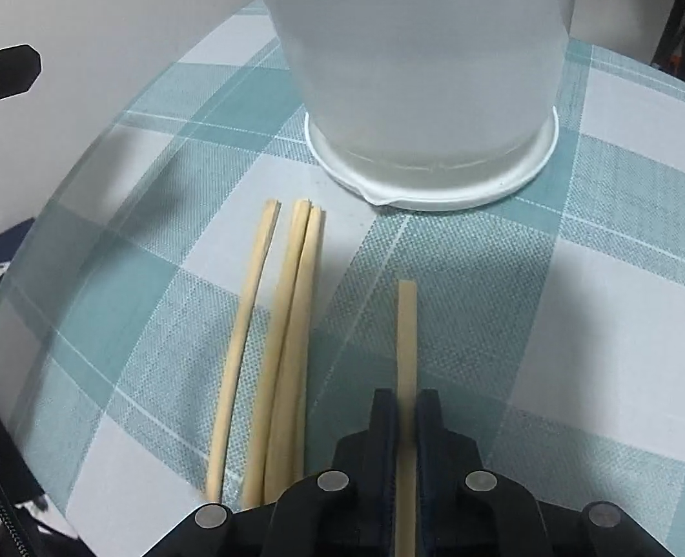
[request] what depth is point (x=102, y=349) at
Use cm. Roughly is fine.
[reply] 16 centimeters
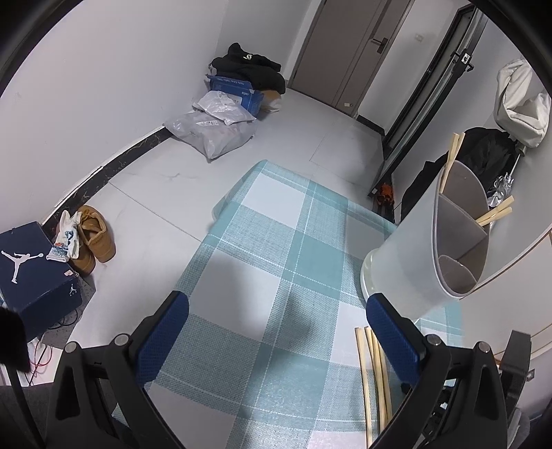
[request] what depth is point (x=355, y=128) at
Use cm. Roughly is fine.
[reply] 185 centimeters
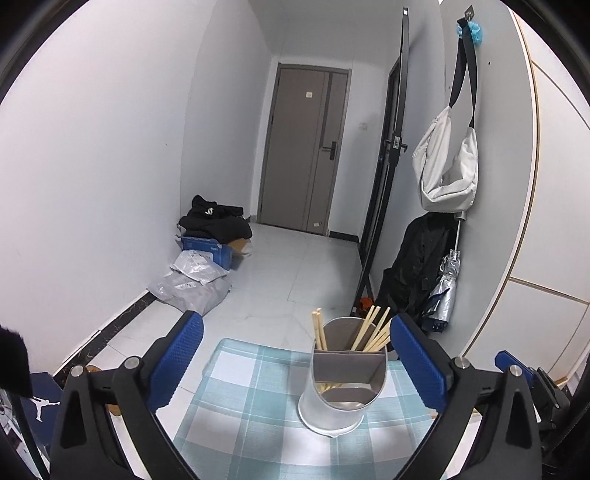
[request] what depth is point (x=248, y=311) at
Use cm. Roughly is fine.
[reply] 123 centimeters
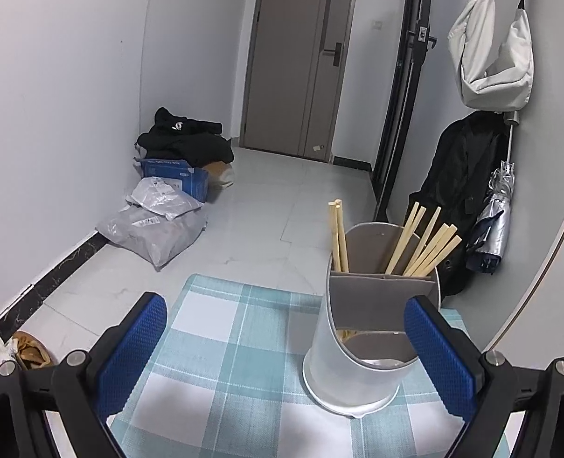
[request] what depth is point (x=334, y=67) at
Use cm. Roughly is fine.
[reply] 217 centimeters
